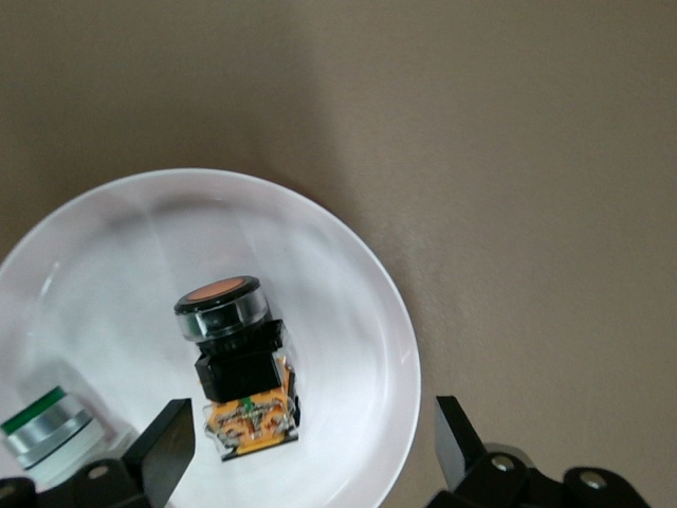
Estimate the true distance between the point at column 293, row 382 and the point at column 327, row 473.
Answer: 5.2 cm
Estimate the true distance between the point at column 243, row 319 and the point at column 414, row 54.
Answer: 13.1 cm
Estimate the true distance between the point at column 476, row 369 and the point at column 541, row 298.
Answer: 4.5 cm
Compare the depth of the point at column 243, row 319 and the point at column 476, row 369. Which is farther?
Answer: the point at column 476, row 369
the point at column 541, row 298 vs the point at column 152, row 481, which is further away
Answer: the point at column 541, row 298
is the camera less than 40 cm away from the point at column 293, row 382
Reply YES or NO.
Answer: YES
Tell me the distance between the camera and the point at column 327, row 473.
Answer: 19.2 cm
What's the camera depth reading for the point at column 414, row 54?
Answer: 17.5 cm
